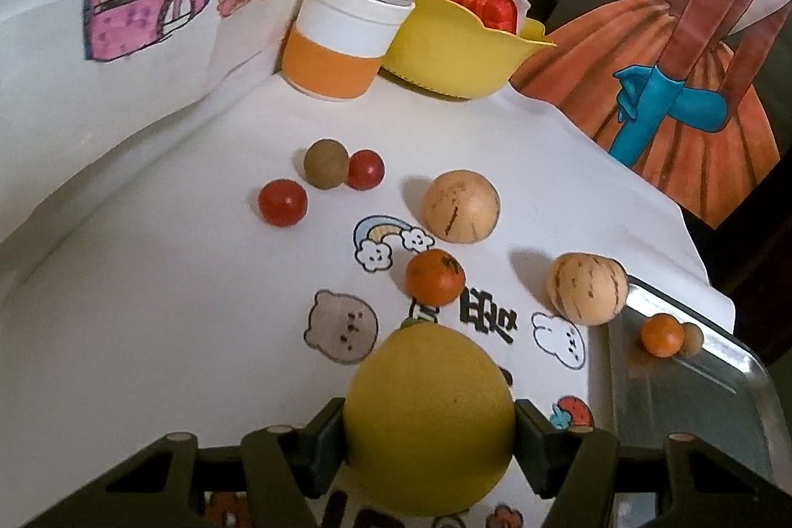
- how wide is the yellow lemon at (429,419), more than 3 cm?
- Yes.
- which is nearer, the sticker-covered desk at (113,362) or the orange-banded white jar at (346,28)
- Of the sticker-covered desk at (113,362) and the orange-banded white jar at (346,28), the one in front from the camera's view is the sticker-covered desk.
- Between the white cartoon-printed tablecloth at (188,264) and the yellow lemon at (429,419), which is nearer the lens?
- Of the yellow lemon at (429,419) and the white cartoon-printed tablecloth at (188,264), the lower depth value goes to the yellow lemon.
